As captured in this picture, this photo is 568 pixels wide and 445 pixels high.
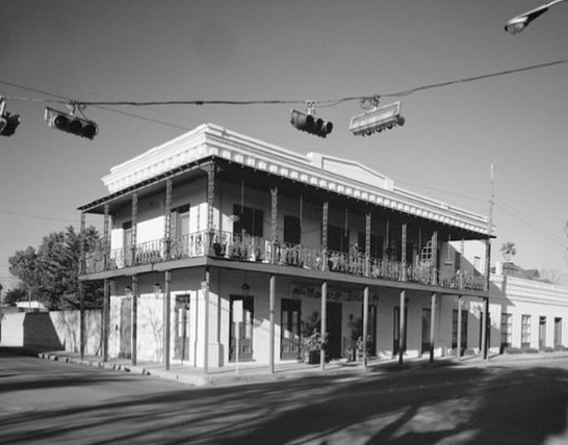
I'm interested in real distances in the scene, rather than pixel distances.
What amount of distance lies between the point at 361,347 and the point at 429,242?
8.54m

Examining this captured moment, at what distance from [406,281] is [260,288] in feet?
25.4

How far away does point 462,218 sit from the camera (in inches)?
1269

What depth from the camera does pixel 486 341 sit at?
28.3m

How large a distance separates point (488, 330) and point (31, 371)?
2593 cm

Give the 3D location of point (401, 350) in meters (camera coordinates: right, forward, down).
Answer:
(5.01, 23.22, 5.50)

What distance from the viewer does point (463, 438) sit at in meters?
8.74

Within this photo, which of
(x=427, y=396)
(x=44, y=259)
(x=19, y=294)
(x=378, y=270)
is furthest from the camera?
(x=19, y=294)

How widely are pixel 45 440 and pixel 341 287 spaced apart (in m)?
18.0

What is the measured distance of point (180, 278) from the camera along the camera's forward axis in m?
21.8

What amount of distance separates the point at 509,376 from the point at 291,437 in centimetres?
1384

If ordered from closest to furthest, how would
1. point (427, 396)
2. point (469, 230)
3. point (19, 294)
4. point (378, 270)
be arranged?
point (427, 396), point (378, 270), point (469, 230), point (19, 294)

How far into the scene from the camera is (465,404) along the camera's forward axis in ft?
40.4

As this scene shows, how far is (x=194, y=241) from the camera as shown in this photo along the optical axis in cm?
1992

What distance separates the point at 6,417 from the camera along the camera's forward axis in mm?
9922

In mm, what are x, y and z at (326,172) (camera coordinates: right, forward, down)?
(1770, 23234, -2083)

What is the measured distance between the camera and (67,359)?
81.5ft

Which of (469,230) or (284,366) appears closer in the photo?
(284,366)

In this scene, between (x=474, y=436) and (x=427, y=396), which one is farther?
(x=427, y=396)

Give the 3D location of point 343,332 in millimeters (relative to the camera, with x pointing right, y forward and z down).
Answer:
(2792, 25379, 5126)

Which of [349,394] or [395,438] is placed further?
[349,394]

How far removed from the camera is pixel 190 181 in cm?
2205

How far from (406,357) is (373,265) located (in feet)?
17.8
